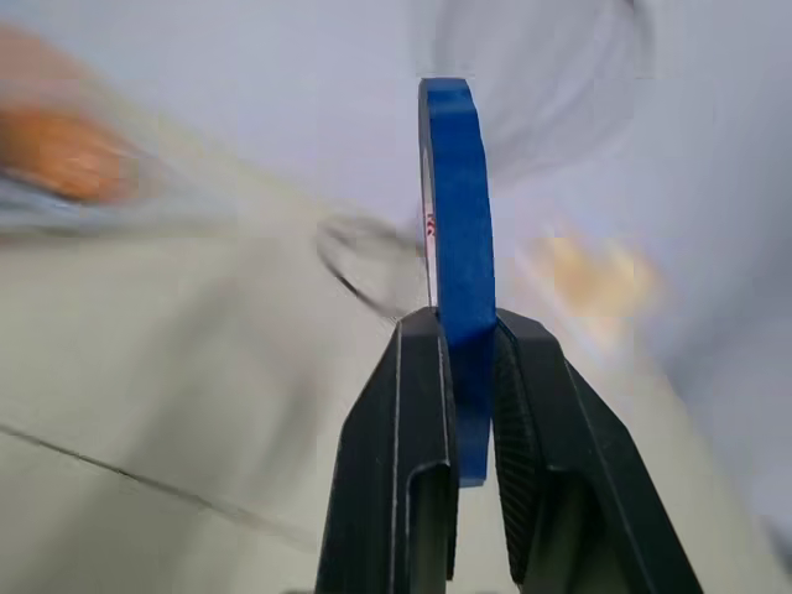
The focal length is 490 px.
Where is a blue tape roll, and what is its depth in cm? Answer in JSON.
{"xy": [452, 147], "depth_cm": 10.0}
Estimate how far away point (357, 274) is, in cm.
45.7
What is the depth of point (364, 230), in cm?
55.0
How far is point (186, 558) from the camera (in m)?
0.19
